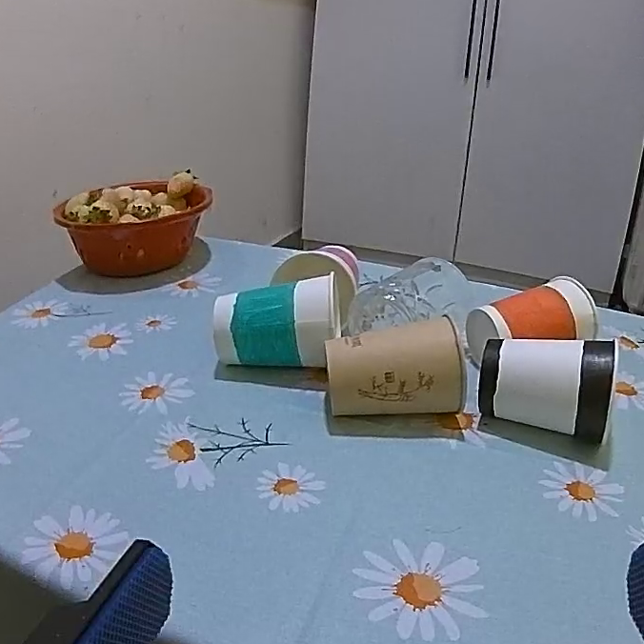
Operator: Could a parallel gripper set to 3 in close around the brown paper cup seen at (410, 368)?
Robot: yes
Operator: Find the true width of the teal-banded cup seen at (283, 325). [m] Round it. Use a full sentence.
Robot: Edge to edge, the teal-banded cup seen at (283, 325) spans 0.06 m.
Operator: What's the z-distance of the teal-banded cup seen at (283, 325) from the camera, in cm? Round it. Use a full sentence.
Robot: Seen from the camera, the teal-banded cup seen at (283, 325) lies at a depth of 41 cm.
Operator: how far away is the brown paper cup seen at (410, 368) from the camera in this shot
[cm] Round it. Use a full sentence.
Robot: From the viewpoint of this photo, the brown paper cup seen at (410, 368) is 37 cm away.
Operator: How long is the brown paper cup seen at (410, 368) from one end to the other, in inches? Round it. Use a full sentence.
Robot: End to end, the brown paper cup seen at (410, 368) spans about 3 in.
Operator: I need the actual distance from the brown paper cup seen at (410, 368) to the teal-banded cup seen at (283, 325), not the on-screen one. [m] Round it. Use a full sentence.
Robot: Measured point to point, the brown paper cup seen at (410, 368) and the teal-banded cup seen at (283, 325) are 0.10 m apart.
